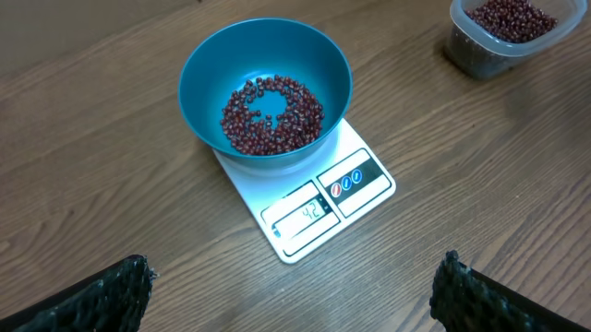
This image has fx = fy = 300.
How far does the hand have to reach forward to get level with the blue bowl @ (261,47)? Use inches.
11.8 inches along the approach axis.
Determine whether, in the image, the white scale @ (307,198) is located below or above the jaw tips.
In the image, the white scale @ (307,198) is above the jaw tips.
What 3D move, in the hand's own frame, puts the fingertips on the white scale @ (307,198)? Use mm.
It's 12 millimeters to the right, 103 millimeters down and 208 millimeters forward in the gripper's frame.
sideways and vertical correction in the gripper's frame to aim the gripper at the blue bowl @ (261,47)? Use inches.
To line the gripper up with the blue bowl @ (261,47) in its own frame, it should move 1.6 inches to the left and 1.7 inches up.
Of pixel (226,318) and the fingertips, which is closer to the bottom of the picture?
Pixel (226,318) is closer to the bottom edge than the fingertips.
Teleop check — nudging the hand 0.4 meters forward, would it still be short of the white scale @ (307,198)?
No
